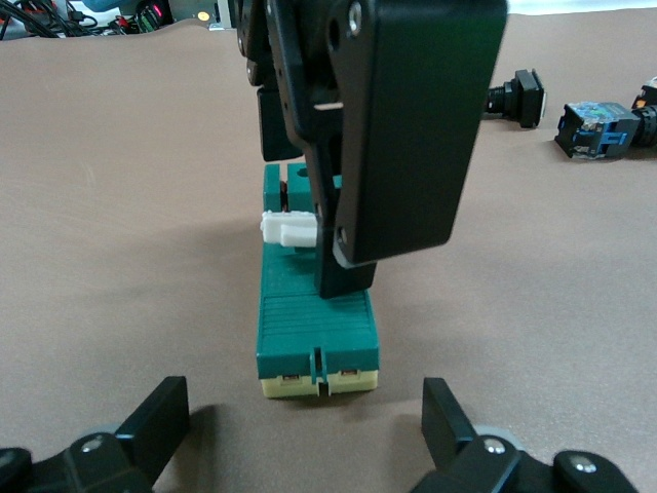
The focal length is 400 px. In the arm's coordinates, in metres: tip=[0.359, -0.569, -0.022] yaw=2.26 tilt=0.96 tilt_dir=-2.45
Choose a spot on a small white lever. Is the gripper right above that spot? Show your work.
Small white lever: at (286, 228)
Where the gripper would land: (306, 401)
Offset right in the image ≈ -0.006 m
Offset up in the image ≈ 0.036 m
Image right, in the arm's axes = (cos(yaw), sin(yaw)) = (cos(2.26), sin(2.26)) = (-0.636, 0.772)
Image up, in the arm's axes = (-sin(yaw), cos(yaw)) = (-0.772, -0.636)
Move = offset right × image right + offset up × image up = -0.006 × (-0.636, 0.772) + 0.036 × (-0.772, -0.636) = (-0.024, -0.028) m
Target = tip + move = (0.359, -0.569) + (-0.024, -0.028) = (0.335, -0.597) m
Length of the move = √((-0.024)² + (-0.028)²) = 0.037 m
Lined up (within 0.02 m)? 0.037 ≥ 0.02, so no
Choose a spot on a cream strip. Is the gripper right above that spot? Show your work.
Cream strip: at (288, 388)
Where the gripper would land: (306, 401)
Offset right in the image ≈ -0.005 m
Offset up in the image ≈ -0.005 m, after correcting for the viewing angle (in raw pixels, the point is above the landing spot)
Image right, in the arm's axes = (cos(yaw), sin(yaw)) = (cos(2.26), sin(2.26)) = (-0.636, 0.772)
Image up, in the arm's axes = (-sin(yaw), cos(yaw)) = (-0.772, -0.636)
Move = offset right × image right + offset up × image up = -0.005 × (-0.636, 0.772) + (-0.005) × (-0.772, -0.636) = (0.007, -0.001) m
Target = tip + move = (0.359, -0.569) + (0.007, -0.001) = (0.366, -0.570) m
Length of the move = √(0.007² + (-0.001)²) = 0.007 m
Lined up (within 0.02 m)? 0.007 < 0.02, so yes
